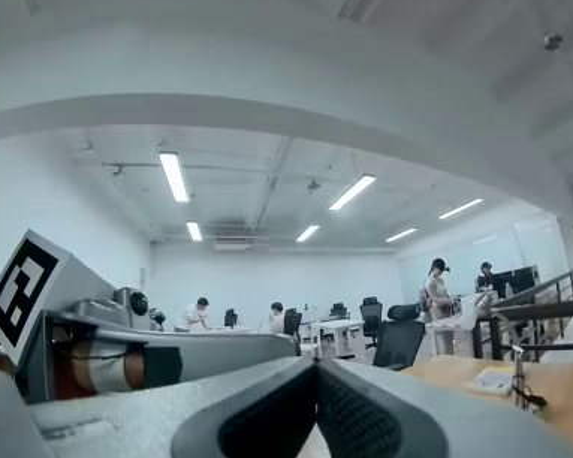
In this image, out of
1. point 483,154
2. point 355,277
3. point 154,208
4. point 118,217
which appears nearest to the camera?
point 483,154

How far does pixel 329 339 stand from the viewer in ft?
16.635

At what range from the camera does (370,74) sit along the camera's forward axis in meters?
1.351

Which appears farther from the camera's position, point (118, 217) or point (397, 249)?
point (397, 249)

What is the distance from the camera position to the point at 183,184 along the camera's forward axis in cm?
294.6

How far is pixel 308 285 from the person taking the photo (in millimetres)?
5968

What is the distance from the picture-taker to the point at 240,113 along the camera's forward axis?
1087 mm

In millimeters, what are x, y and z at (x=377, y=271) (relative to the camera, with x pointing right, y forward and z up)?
(2688, 6234, -1258)

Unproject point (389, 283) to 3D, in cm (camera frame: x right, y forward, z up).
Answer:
(307.0, 616.6, -163.0)

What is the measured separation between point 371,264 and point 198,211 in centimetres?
489.7

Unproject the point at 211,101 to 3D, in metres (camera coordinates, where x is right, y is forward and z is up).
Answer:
(-0.364, 0.997, 0.605)

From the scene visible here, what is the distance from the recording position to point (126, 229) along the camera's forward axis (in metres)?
4.451

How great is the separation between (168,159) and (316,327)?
342.4 cm

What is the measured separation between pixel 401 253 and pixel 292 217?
374.4 centimetres

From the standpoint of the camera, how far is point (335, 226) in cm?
631.5

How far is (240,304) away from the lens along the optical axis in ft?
18.745

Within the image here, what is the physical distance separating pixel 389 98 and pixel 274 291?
530.4 cm

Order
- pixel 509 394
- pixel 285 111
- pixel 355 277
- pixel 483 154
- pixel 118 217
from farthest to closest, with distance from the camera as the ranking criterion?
pixel 355 277, pixel 118 217, pixel 483 154, pixel 285 111, pixel 509 394

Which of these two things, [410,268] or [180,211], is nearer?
[180,211]

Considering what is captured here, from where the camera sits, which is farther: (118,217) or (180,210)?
(180,210)

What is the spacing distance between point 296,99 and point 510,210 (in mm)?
5921

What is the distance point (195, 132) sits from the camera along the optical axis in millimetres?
2832

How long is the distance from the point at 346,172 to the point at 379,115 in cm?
311.7
